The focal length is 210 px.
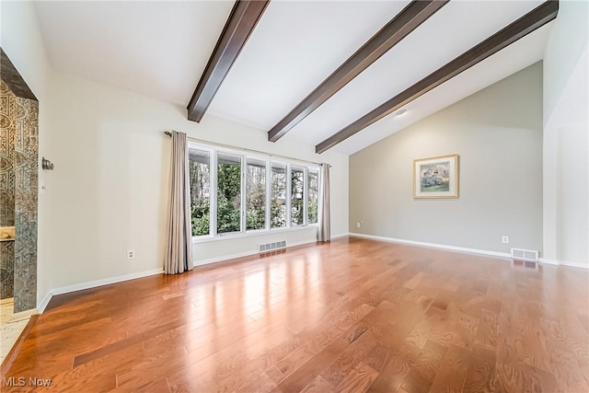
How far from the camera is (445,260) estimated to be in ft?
13.0

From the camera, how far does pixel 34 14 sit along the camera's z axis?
1.91 m

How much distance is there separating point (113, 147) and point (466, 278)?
204 inches

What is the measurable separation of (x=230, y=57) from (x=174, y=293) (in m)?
2.83

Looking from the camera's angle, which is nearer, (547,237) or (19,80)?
(19,80)

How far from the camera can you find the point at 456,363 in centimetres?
146

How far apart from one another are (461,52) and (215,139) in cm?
417

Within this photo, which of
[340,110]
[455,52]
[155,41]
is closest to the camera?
[155,41]

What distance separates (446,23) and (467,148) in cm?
284

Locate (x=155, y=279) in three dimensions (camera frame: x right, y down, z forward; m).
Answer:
(-1.94, 1.15, 2.97)

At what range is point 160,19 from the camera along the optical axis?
214 cm

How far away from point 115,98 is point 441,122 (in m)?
6.19

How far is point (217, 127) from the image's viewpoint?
12.6 ft

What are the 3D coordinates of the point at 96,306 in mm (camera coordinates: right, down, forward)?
(-2054, 1144, 2215)

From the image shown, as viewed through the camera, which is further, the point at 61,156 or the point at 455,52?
the point at 455,52

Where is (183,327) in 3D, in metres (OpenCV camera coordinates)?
(-0.97, 1.15, 1.88)

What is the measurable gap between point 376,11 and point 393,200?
4.30 m

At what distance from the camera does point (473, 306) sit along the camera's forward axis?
2.25 metres

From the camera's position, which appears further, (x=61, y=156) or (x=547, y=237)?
(x=547, y=237)

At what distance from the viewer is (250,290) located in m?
2.65

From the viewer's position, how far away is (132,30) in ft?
7.25

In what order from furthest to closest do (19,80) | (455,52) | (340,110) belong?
(340,110) → (455,52) → (19,80)

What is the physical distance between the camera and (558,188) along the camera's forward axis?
3.68m
